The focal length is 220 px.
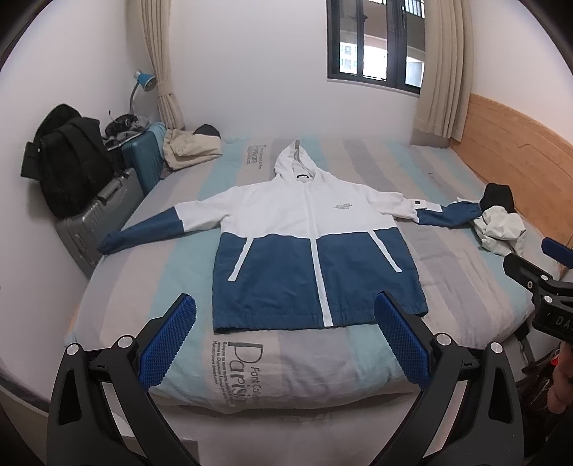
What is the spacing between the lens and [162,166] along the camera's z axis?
3.484 feet

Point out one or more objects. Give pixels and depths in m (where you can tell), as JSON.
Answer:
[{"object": "beige garment", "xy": [189, 147], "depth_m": 1.064}, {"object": "black backpack", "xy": [68, 161]}, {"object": "bed", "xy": [447, 287], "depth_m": 0.446}, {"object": "blue desk lamp", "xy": [145, 81], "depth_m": 0.863}, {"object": "grey suitcase", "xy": [96, 222], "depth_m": 0.642}, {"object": "teal suitcase", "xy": [143, 158], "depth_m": 0.892}]

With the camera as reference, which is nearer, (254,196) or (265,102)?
(254,196)

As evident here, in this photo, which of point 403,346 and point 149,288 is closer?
point 403,346

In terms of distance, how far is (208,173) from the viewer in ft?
3.329

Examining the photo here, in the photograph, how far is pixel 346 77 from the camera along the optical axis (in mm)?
1070

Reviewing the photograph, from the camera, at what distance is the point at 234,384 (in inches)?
13.79

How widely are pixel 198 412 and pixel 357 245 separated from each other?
637mm

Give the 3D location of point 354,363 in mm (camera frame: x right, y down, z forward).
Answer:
(136, 244, 355)

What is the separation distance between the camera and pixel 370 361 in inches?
13.91

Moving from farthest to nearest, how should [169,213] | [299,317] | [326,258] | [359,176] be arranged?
[359,176], [169,213], [326,258], [299,317]

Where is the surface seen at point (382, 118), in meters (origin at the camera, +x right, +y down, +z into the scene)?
(0.663, -0.786, 1.221)

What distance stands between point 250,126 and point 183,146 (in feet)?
1.429

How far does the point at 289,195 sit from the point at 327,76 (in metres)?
0.879

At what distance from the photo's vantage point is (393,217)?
0.711 metres

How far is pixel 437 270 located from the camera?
1.614 ft

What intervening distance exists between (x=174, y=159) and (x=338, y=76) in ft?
3.576

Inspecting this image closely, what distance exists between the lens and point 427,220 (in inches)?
27.46
